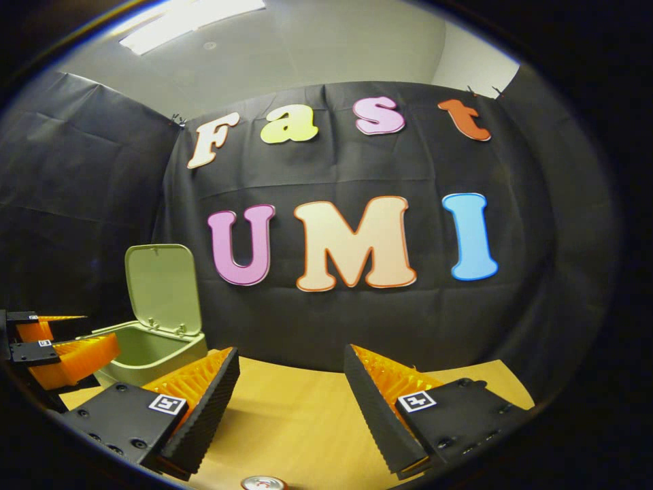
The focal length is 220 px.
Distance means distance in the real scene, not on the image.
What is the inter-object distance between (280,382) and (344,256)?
0.512m

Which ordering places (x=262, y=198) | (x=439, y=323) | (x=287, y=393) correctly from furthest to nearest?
(x=262, y=198) > (x=439, y=323) > (x=287, y=393)

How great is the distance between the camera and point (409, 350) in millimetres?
608

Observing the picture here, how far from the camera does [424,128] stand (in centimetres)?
71.2

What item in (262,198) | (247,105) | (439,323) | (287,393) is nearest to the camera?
(287,393)

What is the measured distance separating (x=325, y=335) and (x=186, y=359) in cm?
48.7

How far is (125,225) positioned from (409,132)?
129.6cm

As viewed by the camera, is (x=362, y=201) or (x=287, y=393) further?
(x=362, y=201)

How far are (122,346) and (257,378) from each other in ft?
1.465

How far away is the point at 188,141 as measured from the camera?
91.6cm

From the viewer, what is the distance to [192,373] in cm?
9.1

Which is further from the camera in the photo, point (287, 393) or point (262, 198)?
point (262, 198)

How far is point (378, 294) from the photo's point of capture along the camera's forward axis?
659 millimetres

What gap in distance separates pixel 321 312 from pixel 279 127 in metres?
0.878

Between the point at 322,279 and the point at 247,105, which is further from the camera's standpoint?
the point at 247,105

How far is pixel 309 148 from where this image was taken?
2.573 ft

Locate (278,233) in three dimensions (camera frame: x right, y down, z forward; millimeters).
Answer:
(-167, -48, 747)

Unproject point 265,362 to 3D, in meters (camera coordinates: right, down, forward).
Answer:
(-0.212, 0.502, 0.682)

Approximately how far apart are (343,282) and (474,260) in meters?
0.461

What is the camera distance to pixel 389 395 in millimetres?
83

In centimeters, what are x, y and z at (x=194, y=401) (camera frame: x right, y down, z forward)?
(-6.0, 8.8, 6.4)

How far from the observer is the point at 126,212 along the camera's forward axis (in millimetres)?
653

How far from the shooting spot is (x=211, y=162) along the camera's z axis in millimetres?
861
